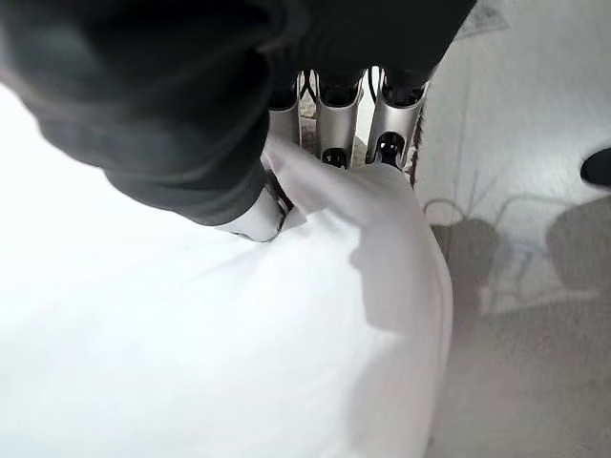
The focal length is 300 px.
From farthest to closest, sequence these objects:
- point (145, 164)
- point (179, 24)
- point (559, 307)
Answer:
point (559, 307), point (145, 164), point (179, 24)

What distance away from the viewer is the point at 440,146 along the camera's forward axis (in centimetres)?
59.4

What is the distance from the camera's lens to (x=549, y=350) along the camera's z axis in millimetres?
502

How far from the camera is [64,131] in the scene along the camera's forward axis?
0.068 metres

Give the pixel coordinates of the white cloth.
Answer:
[325, 191]

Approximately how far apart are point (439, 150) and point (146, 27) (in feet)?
2.121

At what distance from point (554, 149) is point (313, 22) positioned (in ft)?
2.122

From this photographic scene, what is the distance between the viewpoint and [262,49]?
0.065 metres

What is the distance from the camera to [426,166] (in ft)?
1.977

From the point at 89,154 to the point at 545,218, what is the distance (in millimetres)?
658

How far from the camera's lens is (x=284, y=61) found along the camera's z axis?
75 mm

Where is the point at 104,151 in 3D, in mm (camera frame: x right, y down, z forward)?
(-44, -22, 72)

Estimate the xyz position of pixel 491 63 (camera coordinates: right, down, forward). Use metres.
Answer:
(0.379, -0.342, 0.571)

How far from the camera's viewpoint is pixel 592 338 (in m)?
0.483

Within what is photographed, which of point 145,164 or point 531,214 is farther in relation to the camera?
point 531,214

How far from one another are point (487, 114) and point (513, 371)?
0.464 metres

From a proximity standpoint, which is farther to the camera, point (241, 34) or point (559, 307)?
point (559, 307)

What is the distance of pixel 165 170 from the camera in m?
0.077
